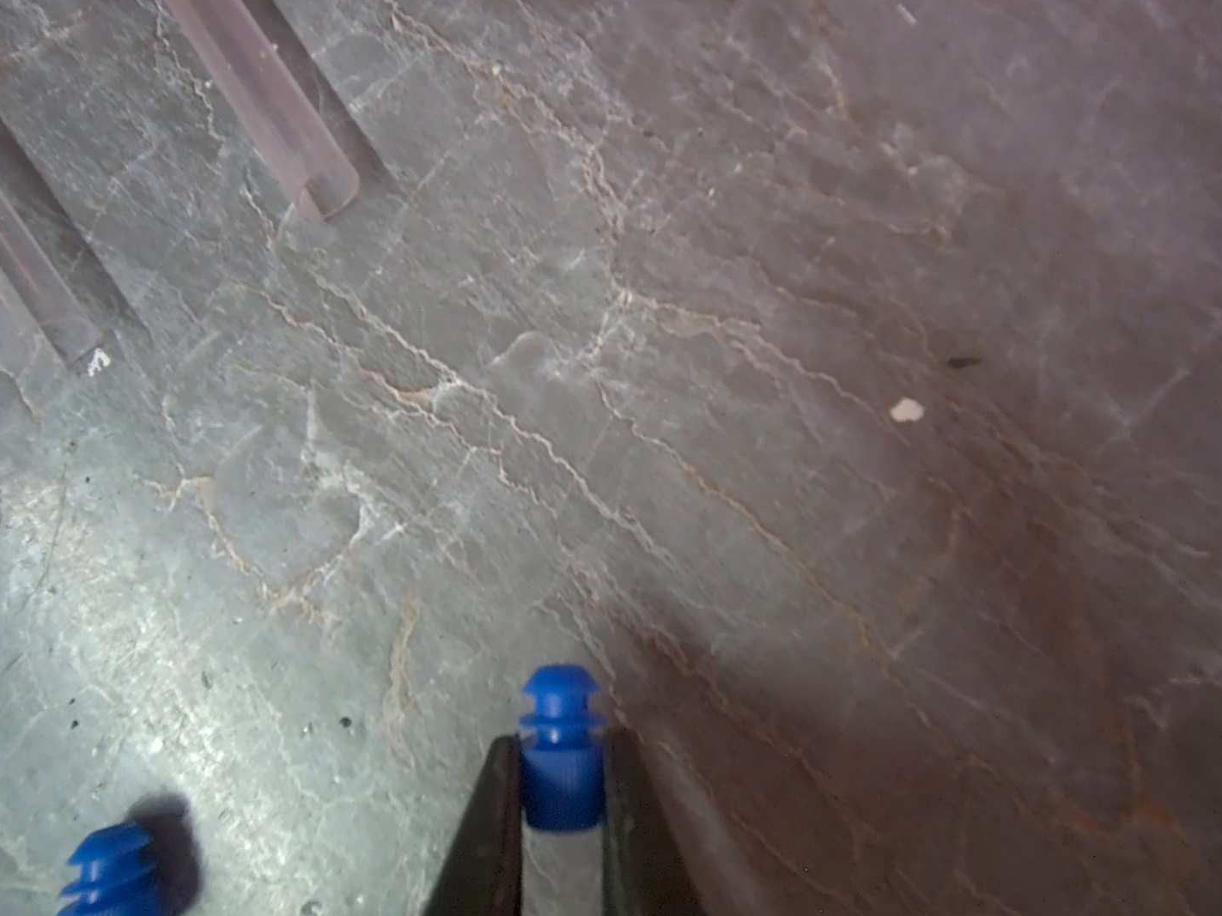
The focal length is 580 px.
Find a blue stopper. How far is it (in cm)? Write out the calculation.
Position in the image: (562, 790)
Opposite edges: (521, 749), (601, 749)
Span in pixels = 601 - 521 = 80 px
Physical span ≈ 1.2 cm
Distance from the camera = focal length · physical span / span in pixels = 580 · 1.2 / 80 = 8.7 cm
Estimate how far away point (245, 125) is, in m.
0.137
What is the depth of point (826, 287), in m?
0.138
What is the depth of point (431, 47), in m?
0.142
